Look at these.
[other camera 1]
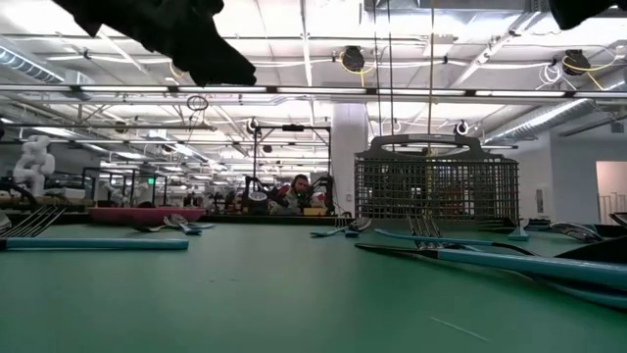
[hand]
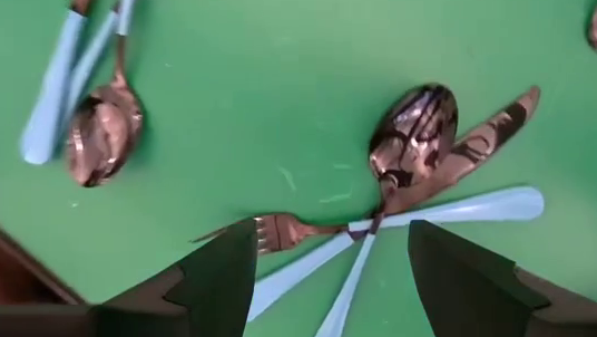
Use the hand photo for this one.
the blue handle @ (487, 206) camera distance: 20.2 cm
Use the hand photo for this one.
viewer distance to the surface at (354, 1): 19.2 cm
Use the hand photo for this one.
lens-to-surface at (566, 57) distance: 18.2 cm
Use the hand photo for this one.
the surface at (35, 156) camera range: 23.2 cm
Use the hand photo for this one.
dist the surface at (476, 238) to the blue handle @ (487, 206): 2.1 cm
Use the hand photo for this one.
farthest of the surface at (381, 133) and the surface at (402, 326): the surface at (402, 326)
